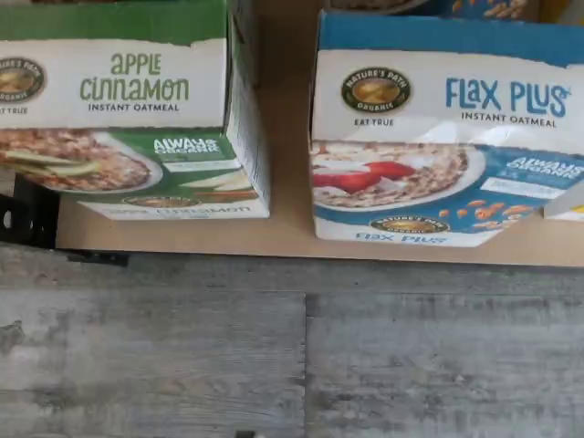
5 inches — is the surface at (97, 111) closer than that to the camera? no
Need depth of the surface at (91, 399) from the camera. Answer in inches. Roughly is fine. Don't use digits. twenty inches
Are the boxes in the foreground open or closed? They appear closed.
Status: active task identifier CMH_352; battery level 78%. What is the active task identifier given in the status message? The active task identifier is CMH_352.
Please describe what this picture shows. The picture shows boxes of Nature's Path instant oatmeal, in apple cinnamon and Flax Plus varieties, on a brown shelf above a grey wood-look floor.
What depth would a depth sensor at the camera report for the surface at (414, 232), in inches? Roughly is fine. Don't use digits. fourteen inches
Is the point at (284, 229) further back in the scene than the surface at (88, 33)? yes
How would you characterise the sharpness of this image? Slightly soft, but large text is legible.
